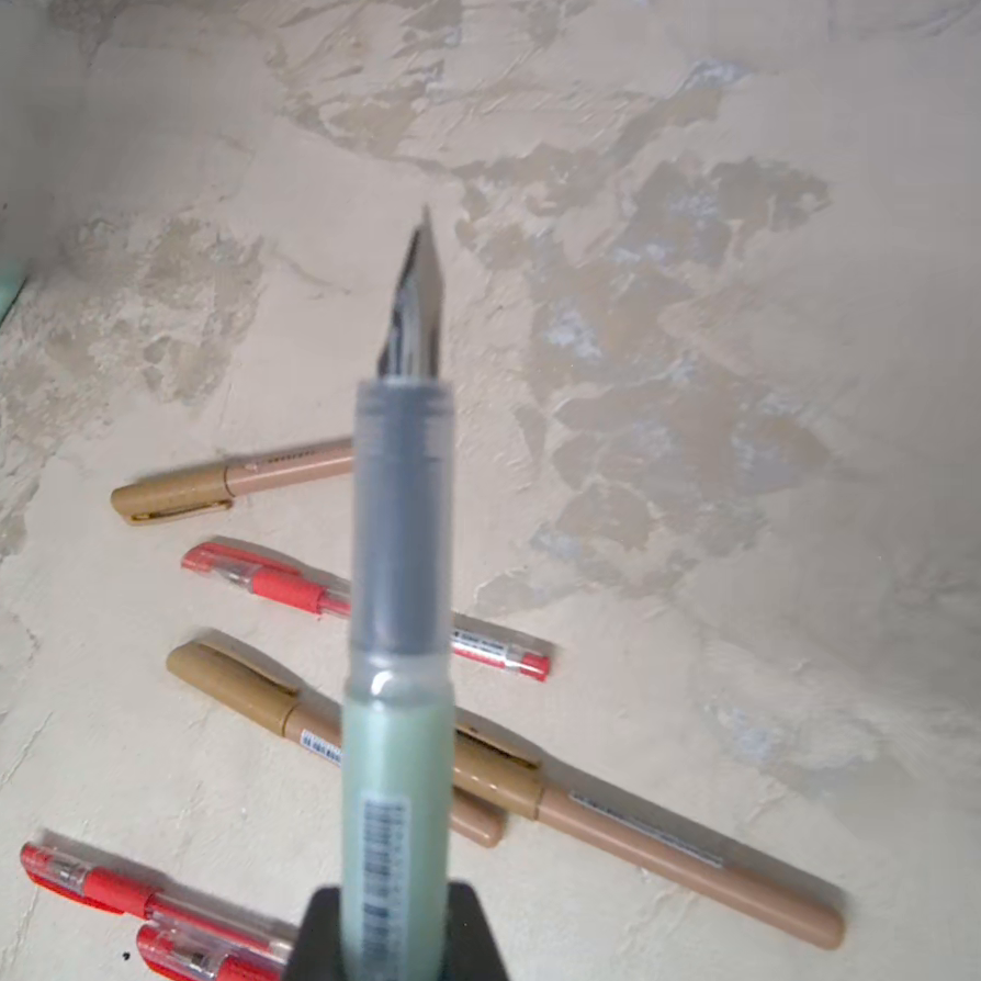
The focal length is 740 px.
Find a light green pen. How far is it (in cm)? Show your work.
Pixel: (384, 861)
Endpoints: (344, 699), (452, 700)
Apparent span = √((452 - 344)² + (700 - 699)²) = 108 px
Actual span ≈ 1.2 cm
Depth = focal length · actual span / apparent span = 740 · 1.2 / 108 = 8.2 cm
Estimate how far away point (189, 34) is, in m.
0.388
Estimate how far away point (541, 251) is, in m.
0.276
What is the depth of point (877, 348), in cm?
22.4
